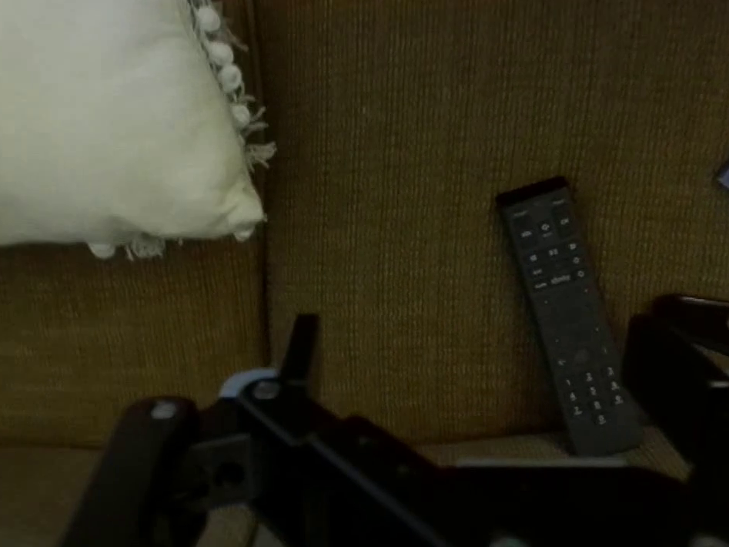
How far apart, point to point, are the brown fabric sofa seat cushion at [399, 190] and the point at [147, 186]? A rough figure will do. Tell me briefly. About 16 centimetres.
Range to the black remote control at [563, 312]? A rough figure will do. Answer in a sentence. It's 36 centimetres away.
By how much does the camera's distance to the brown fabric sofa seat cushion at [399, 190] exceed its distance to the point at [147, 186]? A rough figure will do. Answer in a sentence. The brown fabric sofa seat cushion at [399, 190] is 8 centimetres farther back.
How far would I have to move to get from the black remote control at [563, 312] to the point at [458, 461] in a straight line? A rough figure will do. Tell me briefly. Straight line: 12 centimetres.
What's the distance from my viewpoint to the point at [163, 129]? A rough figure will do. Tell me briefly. Looks like 29 centimetres.
